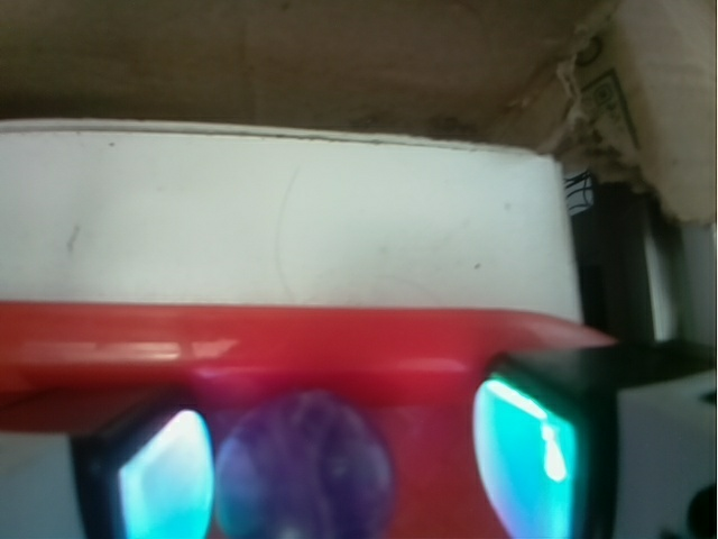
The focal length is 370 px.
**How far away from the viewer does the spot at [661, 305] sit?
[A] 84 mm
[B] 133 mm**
[A] 84 mm

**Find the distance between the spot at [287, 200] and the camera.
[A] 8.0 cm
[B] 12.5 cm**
[A] 8.0 cm

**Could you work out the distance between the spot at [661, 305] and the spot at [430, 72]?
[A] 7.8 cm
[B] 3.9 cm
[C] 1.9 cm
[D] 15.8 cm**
[A] 7.8 cm

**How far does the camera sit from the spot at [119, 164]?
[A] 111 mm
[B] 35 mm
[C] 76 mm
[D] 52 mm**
[C] 76 mm

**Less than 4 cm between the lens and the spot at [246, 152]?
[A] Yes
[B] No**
[B] No

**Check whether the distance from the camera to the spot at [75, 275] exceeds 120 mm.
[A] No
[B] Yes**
[A] No

